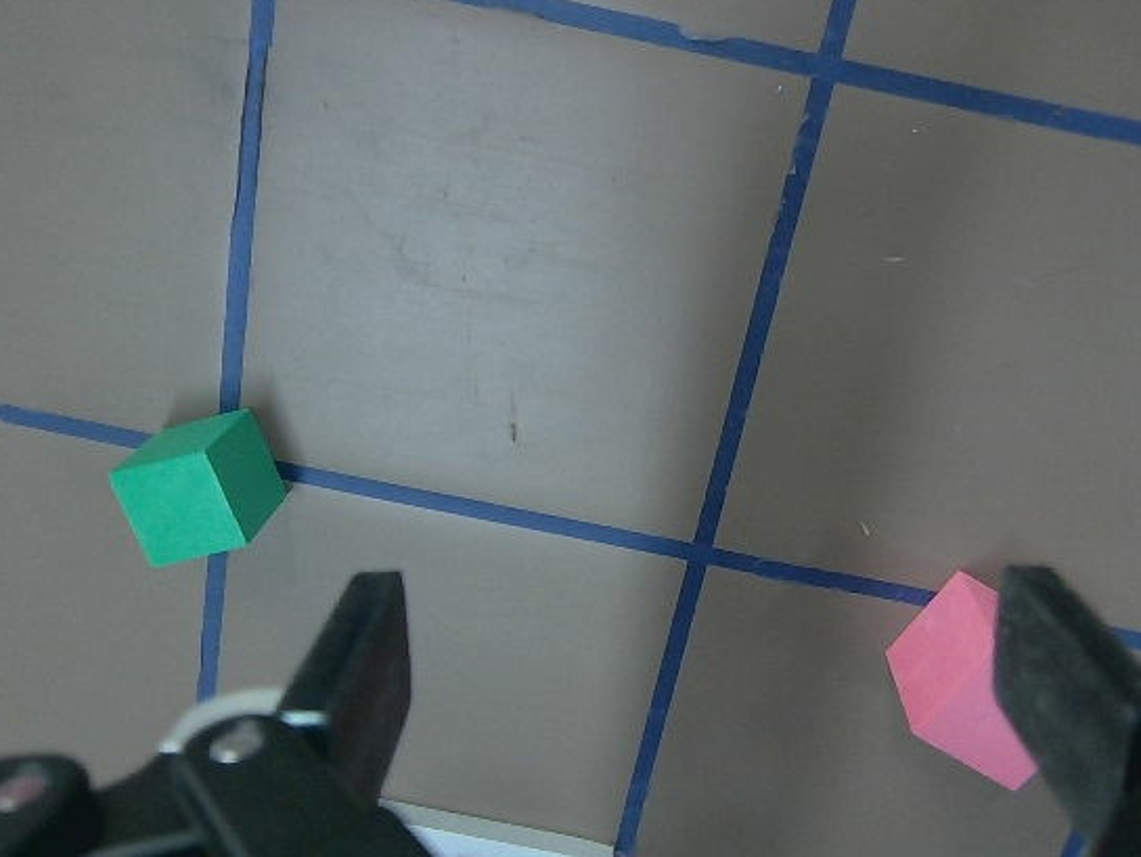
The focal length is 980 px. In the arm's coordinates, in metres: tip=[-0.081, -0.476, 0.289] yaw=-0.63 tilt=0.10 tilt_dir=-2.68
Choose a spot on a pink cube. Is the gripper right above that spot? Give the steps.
Pink cube: pixel (938, 658)
Where the gripper would land: (699, 244)
Error right in the picture: about 0.112 m
Error up in the picture: about -0.191 m
Picture right, in the arm's axes = (cos(yaw), sin(yaw)) = (cos(-0.63), sin(-0.63)) = (0.808, -0.589)
Picture up, in the arm's axes = (-sin(yaw), cos(yaw)) = (0.589, 0.808)
Move = error right * picture right + error up * picture up = 0.112 * (0.808, -0.589) + (-0.191) * (0.589, 0.808) = (-0.022, -0.220) m
Goal = tip + move = (-0.081, -0.476) + (-0.022, -0.220) = (-0.103, -0.696) m
Distance to move = sqrt((-0.022)^2 + (-0.220)^2) = 0.221 m
Lined up (within 0.02 m)? 0.221 >= 0.02, so no
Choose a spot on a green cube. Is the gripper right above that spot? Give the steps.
Green cube: pixel (199, 489)
Where the gripper would land: (699, 244)
Error right in the picture: about -0.222 m
Error up in the picture: about -0.098 m
Picture right, in the arm's axes = (cos(yaw), sin(yaw)) = (cos(-0.63), sin(-0.63)) = (0.808, -0.589)
Picture up, in the arm's axes = (-sin(yaw), cos(yaw)) = (0.589, 0.808)
Move = error right * picture right + error up * picture up = -0.222 * (0.808, -0.589) + (-0.098) * (0.589, 0.808) = (-0.237, 0.052) m
Goal = tip + move = (-0.081, -0.476) + (-0.237, 0.052) = (-0.318, -0.424) m
Distance to move = sqrt((-0.237)^2 + 0.052^2) = 0.243 m
Lined up (within 0.02 m)? 0.243 >= 0.02, so no
